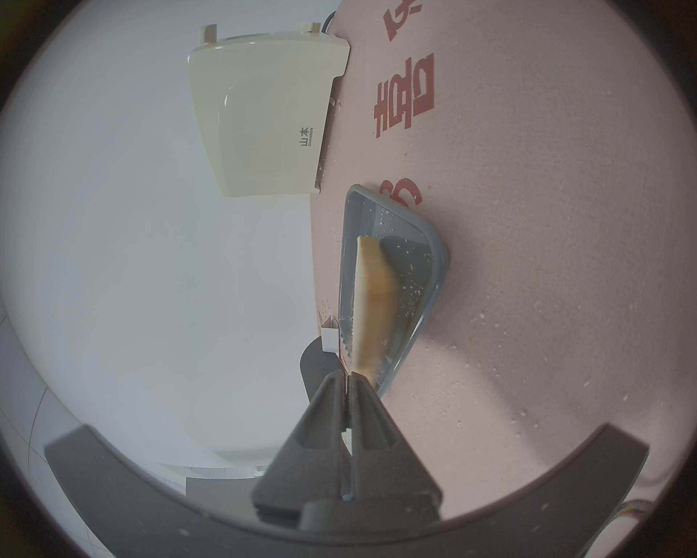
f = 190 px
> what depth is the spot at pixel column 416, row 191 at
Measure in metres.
approximately 0.085 metres
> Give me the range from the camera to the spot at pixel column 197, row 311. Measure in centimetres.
approximately 42.0 centimetres
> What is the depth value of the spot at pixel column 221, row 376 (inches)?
approximately 20.9 inches
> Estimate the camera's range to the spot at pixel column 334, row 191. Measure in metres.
approximately 0.218 metres
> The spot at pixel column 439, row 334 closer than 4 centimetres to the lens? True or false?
false
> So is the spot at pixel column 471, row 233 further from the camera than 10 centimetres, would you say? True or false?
false
